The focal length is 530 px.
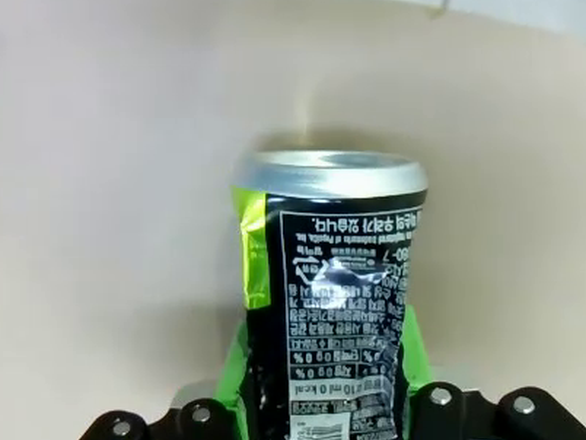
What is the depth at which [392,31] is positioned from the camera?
15.3cm

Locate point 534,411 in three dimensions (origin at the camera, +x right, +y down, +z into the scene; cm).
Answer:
(5.0, 4.0, 9.9)

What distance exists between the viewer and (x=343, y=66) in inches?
6.10

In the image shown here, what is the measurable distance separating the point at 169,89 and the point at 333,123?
0.050m

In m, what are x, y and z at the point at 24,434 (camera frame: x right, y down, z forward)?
(-0.107, 0.085, 0.181)

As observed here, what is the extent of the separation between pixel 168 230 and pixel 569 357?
0.156 meters

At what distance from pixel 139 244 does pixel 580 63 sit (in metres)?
0.158

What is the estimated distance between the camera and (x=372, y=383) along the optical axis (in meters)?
0.123

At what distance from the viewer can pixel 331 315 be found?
0.393 ft

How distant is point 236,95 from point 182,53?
0.021 metres

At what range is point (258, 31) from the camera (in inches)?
5.96

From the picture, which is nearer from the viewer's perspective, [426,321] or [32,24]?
[32,24]

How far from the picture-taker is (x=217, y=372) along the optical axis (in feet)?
0.580

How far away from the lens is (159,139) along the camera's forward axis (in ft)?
0.516

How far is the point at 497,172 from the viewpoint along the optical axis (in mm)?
165

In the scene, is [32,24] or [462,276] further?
[462,276]

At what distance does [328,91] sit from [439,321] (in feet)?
0.281

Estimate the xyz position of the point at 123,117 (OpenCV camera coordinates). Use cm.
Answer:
(-5.2, -3.1, 15.5)

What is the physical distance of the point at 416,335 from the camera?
129 millimetres

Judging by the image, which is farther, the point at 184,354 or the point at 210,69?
the point at 184,354

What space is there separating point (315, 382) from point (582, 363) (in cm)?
12.7
